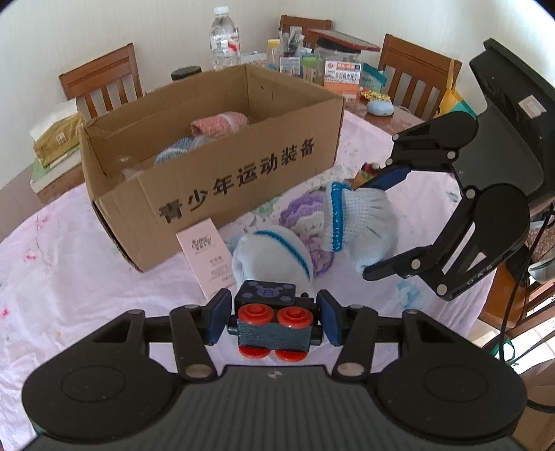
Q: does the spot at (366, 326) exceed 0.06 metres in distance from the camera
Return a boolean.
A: true
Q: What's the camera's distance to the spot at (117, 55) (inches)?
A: Maybe 32.0 inches.
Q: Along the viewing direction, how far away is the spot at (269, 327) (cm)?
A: Maybe 12.2 centimetres.
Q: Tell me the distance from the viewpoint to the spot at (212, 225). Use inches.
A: 9.7 inches or so.
